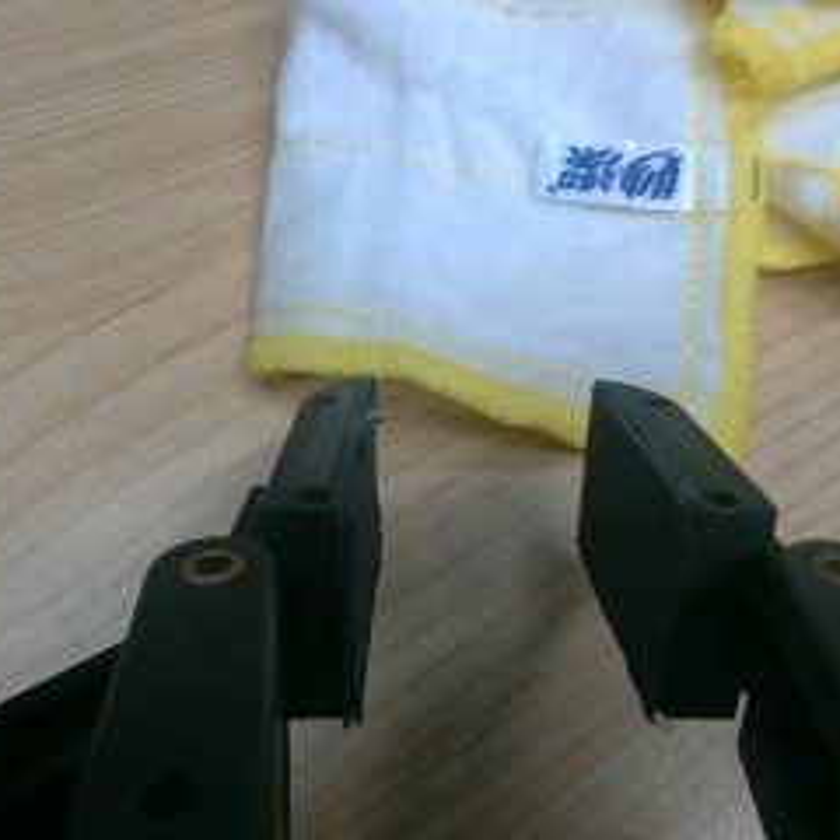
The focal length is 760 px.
**How long is the small blue-printed label from one end to the other?
A. 9 cm
B. 3 cm
C. 5 cm
D. 16 cm**
B.

**what is distance of the small blue-printed label to the camera
A. 6 cm
B. 14 cm
C. 9 cm
D. 21 cm**
B.

**From this vantage point, how far off is the cloth at (519, 243)?
A. 24 cm
B. 45 cm
C. 13 cm**
C.

